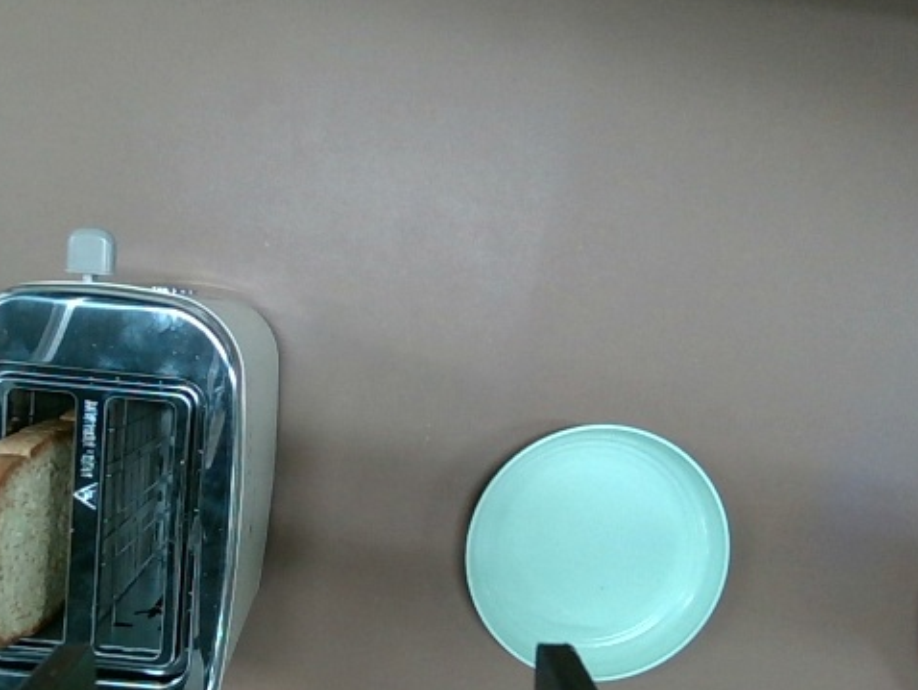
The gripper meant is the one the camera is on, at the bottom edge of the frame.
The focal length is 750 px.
1. You're trying to reach the slice @ x=6, y=531. Move left or right?
(A) left
(B) right
(A) left
2. How far forward until the jaws are level with the slice @ x=6, y=531?
(A) 31cm
(B) 19cm
(B) 19cm
